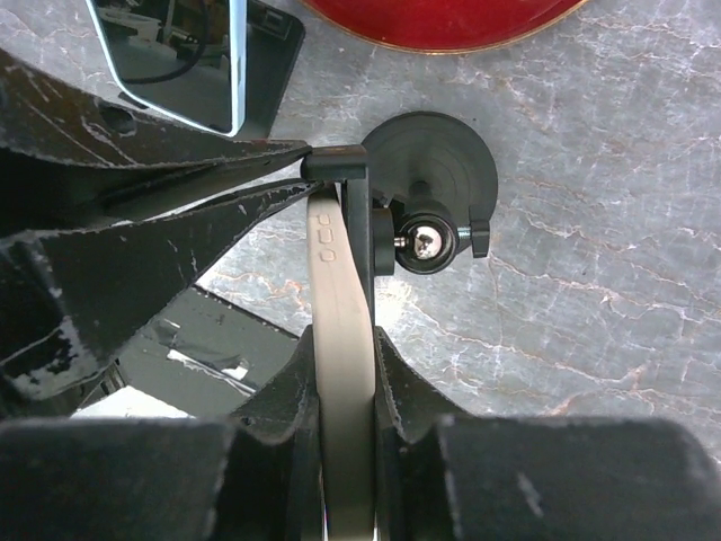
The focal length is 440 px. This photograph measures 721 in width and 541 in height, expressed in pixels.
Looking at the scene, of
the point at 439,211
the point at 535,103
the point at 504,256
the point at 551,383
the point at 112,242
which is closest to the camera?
the point at 112,242

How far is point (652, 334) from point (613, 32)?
236 mm

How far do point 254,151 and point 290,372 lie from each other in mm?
73

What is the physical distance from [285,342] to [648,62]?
34.8cm

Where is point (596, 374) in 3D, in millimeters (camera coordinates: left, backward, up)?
(-203, -373, -88)

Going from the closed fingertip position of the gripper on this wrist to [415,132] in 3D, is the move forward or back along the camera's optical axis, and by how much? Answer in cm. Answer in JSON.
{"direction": "forward", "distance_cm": 17.0}

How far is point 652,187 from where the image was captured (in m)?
0.332

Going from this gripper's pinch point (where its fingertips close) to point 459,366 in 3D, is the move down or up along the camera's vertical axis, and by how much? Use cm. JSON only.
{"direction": "down", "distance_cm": 6.1}

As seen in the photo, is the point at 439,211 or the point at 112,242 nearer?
the point at 112,242

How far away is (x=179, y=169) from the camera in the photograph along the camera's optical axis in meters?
0.115

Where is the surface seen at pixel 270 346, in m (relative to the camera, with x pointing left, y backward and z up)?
(0.076, -0.381, -0.065)

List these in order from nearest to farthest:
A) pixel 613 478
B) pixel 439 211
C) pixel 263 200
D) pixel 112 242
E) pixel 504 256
pixel 613 478 < pixel 112 242 < pixel 263 200 < pixel 439 211 < pixel 504 256

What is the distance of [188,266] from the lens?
0.101 m

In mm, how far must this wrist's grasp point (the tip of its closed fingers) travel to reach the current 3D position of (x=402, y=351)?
236

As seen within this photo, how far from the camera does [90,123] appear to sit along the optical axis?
0.294 ft

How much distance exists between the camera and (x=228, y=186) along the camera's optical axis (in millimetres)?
144

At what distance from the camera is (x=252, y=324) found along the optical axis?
1.238 ft

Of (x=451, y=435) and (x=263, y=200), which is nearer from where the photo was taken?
(x=451, y=435)

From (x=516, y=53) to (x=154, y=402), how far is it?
0.417m

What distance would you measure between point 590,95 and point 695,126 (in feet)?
0.266

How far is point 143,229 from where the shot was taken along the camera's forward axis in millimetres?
90

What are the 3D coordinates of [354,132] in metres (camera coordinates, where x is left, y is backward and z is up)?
(0.003, -0.333, 0.105)

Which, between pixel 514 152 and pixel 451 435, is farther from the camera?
pixel 514 152

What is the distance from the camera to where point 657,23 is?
30.4 centimetres

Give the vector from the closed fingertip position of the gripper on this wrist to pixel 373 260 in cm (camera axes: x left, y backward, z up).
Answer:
(-0.7, -0.8, 2.4)

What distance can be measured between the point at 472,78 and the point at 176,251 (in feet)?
0.944

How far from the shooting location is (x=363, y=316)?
9.8cm
